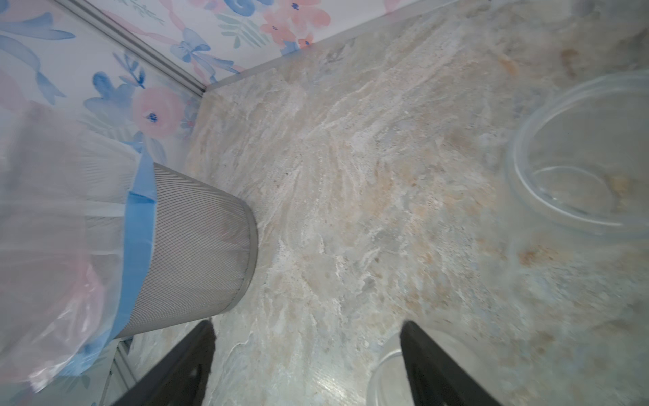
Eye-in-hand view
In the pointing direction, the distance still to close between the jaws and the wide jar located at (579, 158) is 129 mm.
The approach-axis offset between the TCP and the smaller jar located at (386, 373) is 79 mm.
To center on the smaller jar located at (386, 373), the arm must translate right.
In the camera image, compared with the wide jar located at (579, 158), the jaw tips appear lower.
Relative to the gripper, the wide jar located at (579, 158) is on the right.
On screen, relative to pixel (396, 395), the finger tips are higher.
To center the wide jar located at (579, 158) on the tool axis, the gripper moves 229 mm to the right and 33 mm up.
